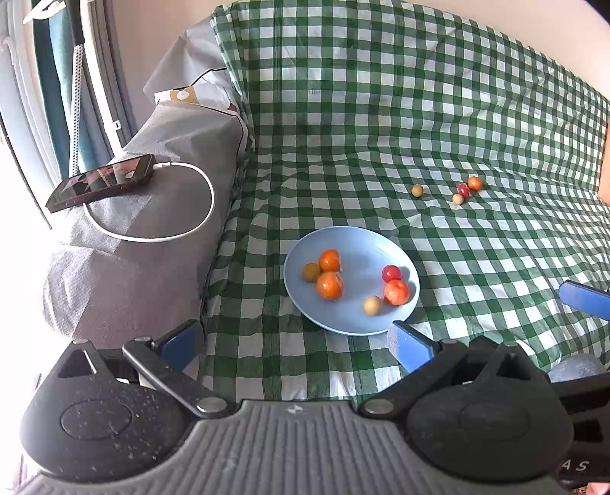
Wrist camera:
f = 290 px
Estimate the distance from the camera to the spot at <249, 117>. Measure in meters. Leave out the unit.
Answer:
0.573
What's the depth to the spot at <159, 185> in meters? Leave out the unit.
Answer:
0.303
Estimate the depth separation of the spot at <302, 389> relative to the spot at <380, 397>. Measure in meters. Leave out the unit.
Answer:
0.228
Compute the depth of the spot at <390, 393> in camera coordinates. Measure in meters. Leave out the unit.
Answer:
0.065
Of the two, the spot at <154, 312> and the spot at <259, 323>, which one is farther back?
Answer:
spot at <259, 323>
The spot at <249, 117> is how far from the spot at <259, 323> in meters? Leave out the unit.
Answer:
0.455
